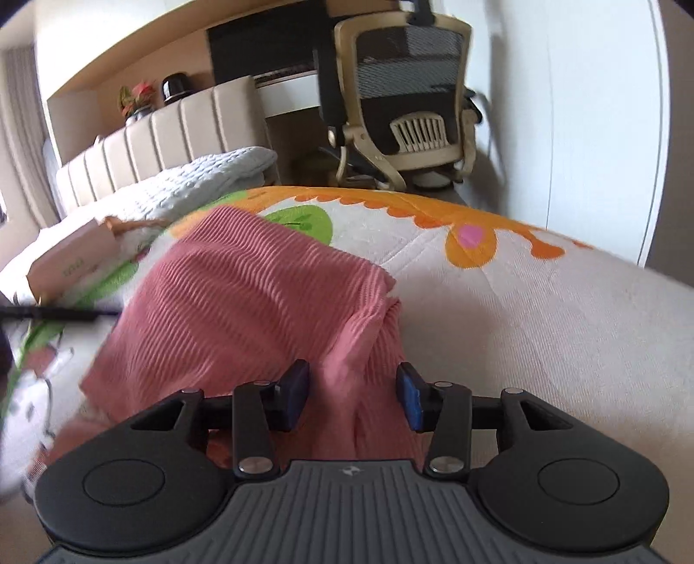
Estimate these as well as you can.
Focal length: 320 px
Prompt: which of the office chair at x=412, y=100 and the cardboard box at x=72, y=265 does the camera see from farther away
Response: office chair

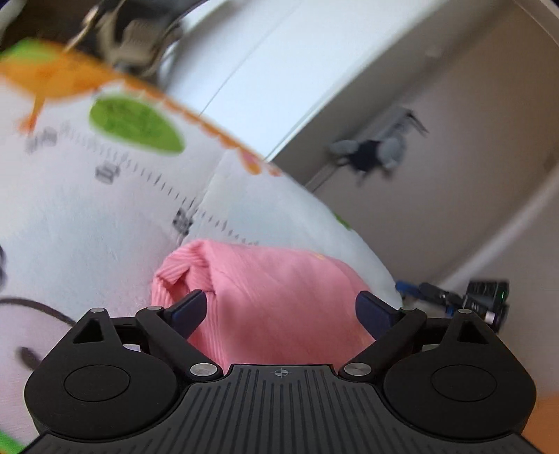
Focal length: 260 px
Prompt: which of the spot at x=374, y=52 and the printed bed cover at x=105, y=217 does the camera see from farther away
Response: spot at x=374, y=52

